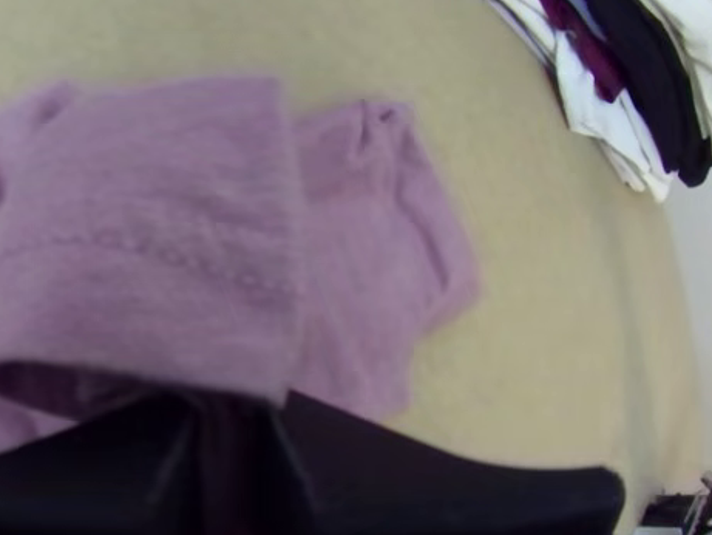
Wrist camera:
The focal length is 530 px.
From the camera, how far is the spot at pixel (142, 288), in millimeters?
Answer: 87 mm
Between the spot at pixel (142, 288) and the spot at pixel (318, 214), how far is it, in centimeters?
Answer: 16.6 cm
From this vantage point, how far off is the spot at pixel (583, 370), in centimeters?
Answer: 41.8 cm
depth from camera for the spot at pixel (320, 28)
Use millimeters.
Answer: 304 mm
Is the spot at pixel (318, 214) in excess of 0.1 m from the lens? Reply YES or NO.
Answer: YES
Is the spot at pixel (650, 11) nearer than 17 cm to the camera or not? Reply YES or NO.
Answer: NO
